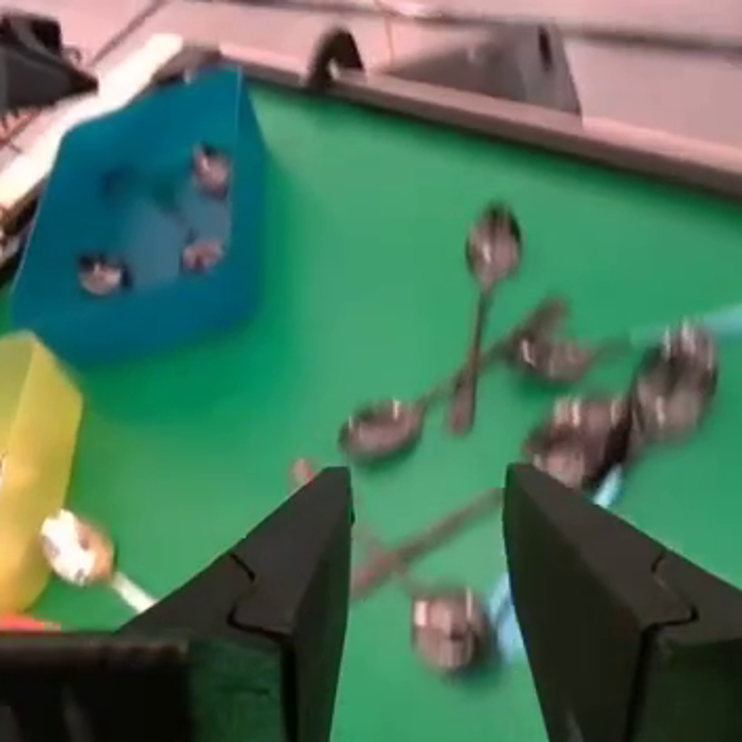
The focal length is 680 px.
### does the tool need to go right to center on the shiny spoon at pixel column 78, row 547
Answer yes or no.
no

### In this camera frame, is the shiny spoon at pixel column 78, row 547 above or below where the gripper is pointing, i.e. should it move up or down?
Nudge it down.

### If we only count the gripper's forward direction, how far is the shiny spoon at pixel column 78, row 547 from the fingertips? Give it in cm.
27.5 centimetres from the fingertips.

